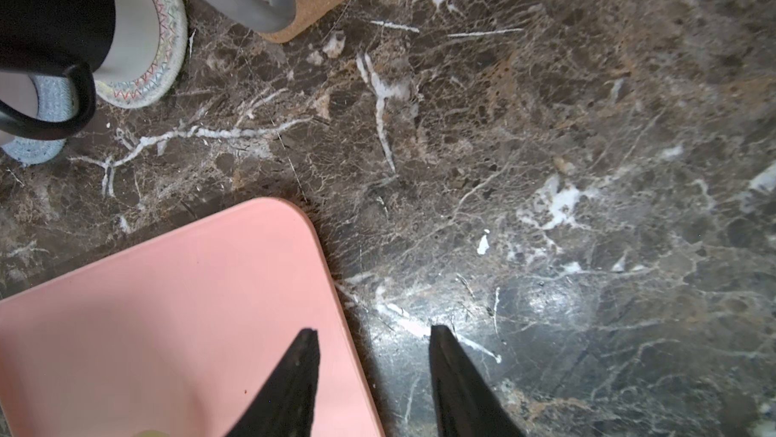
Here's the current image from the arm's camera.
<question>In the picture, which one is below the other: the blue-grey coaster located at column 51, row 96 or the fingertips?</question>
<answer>the fingertips</answer>
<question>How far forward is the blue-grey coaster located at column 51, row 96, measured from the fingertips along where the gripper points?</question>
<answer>about 7.1 inches</answer>
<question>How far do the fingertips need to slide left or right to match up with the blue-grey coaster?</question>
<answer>left 10.3 inches</answer>
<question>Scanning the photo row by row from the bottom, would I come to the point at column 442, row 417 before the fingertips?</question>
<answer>yes</answer>
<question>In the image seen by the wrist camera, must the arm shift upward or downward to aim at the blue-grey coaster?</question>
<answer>up</answer>
